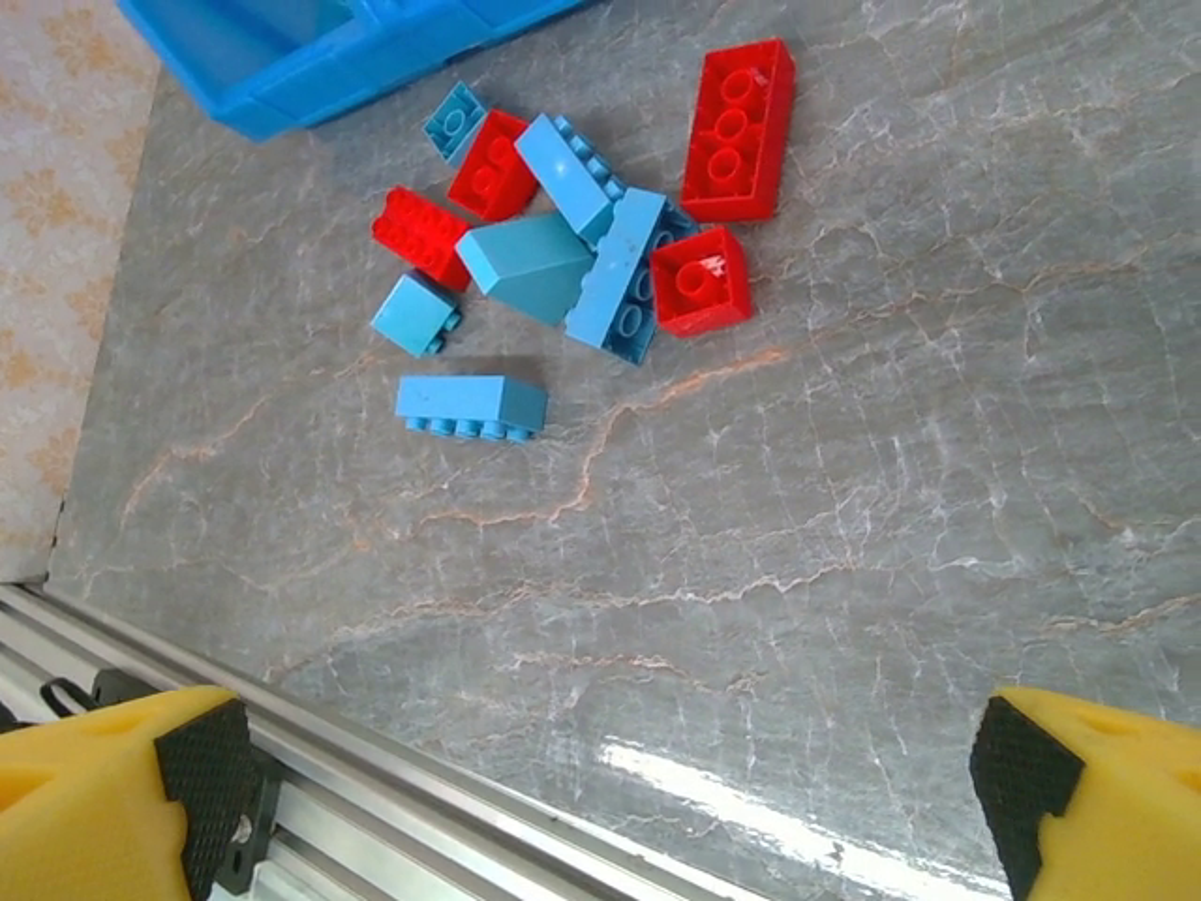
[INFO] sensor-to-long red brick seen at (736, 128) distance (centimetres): 28.6
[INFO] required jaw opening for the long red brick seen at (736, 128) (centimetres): 3.6
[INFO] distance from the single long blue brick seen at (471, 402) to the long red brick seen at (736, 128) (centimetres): 15.5
